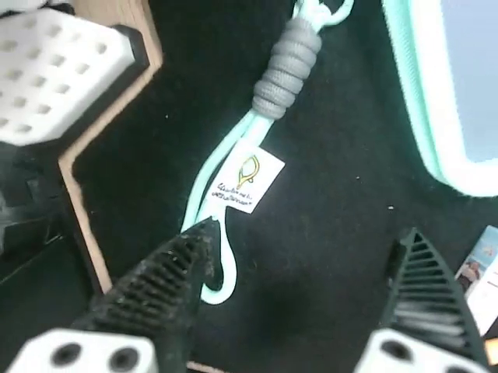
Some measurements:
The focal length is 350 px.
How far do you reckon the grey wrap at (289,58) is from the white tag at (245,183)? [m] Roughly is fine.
0.06 metres.
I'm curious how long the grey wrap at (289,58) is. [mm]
39 millimetres.
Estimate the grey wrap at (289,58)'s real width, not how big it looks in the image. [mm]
17 millimetres.
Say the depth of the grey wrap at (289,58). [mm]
140 millimetres.
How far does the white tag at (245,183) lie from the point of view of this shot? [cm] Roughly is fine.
16 centimetres.
